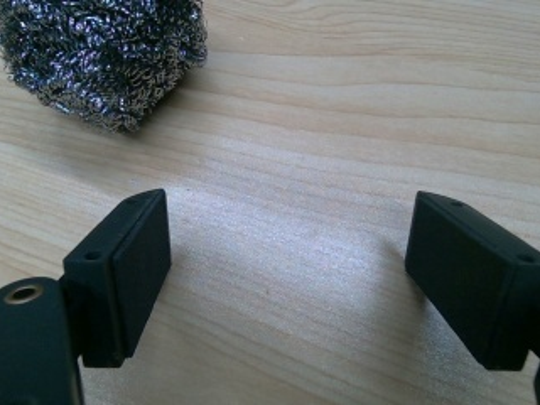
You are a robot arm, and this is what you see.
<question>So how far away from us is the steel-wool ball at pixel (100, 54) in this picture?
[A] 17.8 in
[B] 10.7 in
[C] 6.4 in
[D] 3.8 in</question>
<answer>D</answer>
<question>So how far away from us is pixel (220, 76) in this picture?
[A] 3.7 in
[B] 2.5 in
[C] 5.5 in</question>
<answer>C</answer>
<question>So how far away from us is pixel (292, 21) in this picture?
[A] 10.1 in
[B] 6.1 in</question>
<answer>B</answer>
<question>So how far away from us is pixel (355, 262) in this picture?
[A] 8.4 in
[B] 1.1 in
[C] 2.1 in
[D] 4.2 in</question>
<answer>D</answer>
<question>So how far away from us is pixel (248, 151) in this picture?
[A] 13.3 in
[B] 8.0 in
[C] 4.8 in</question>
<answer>C</answer>
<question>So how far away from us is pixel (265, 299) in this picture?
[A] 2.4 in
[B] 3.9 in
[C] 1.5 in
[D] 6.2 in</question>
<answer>B</answer>
